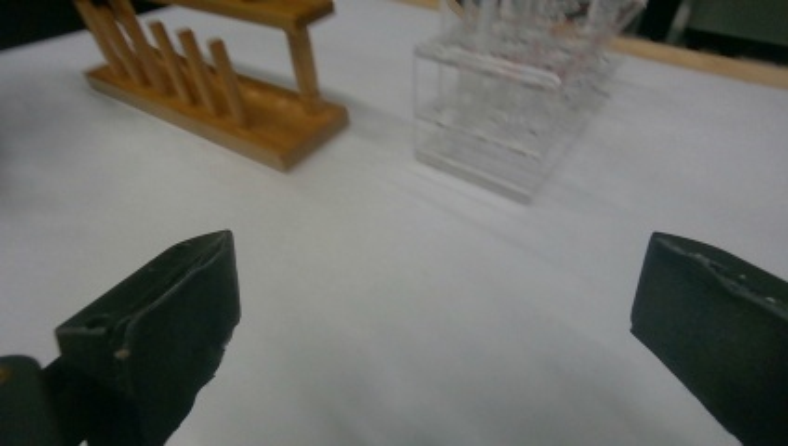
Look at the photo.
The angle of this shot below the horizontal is 45 deg.
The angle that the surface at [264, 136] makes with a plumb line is 89 deg.
